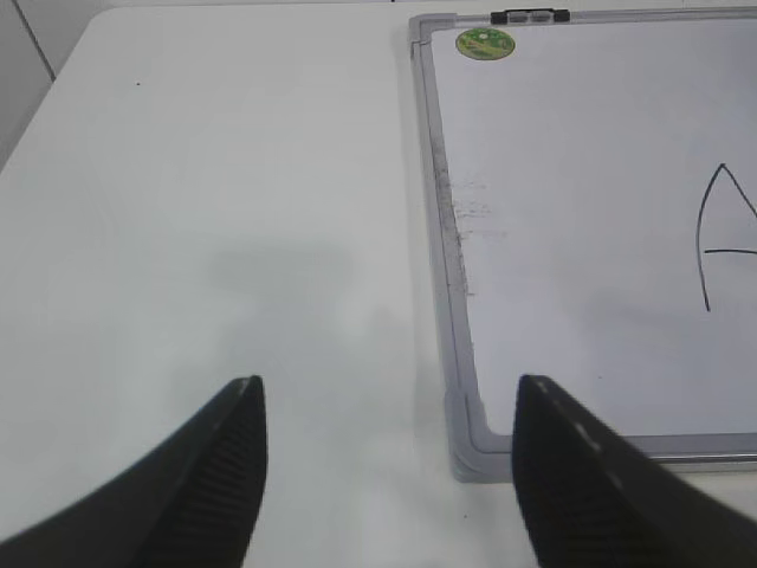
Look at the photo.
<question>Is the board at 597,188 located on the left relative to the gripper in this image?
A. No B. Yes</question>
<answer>A.</answer>
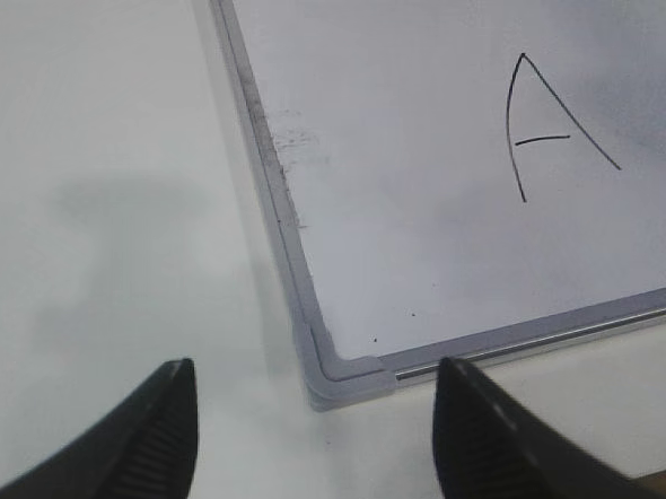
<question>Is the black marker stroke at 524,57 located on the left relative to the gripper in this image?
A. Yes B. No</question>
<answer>B.</answer>
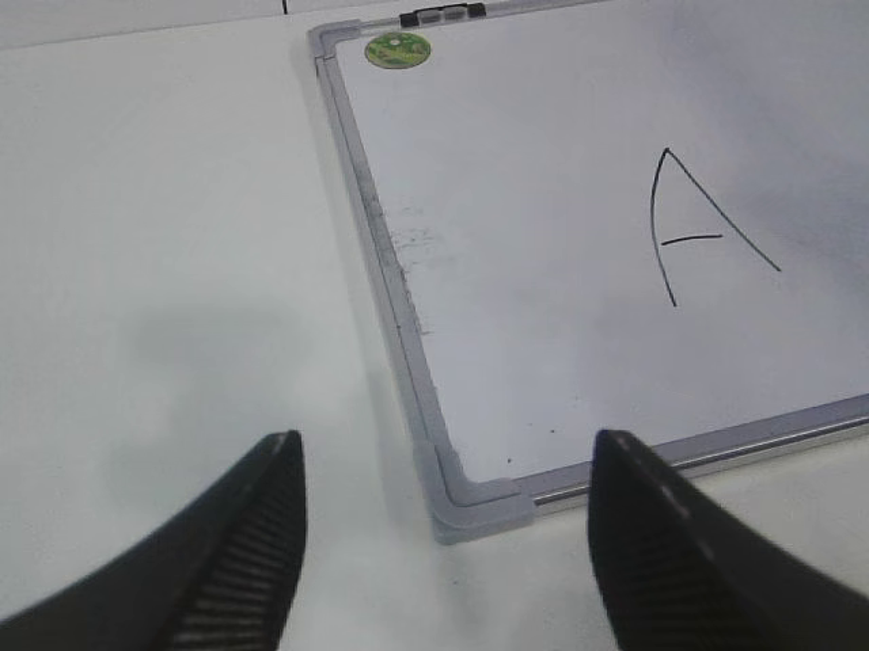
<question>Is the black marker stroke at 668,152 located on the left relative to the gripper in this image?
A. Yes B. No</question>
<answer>B.</answer>
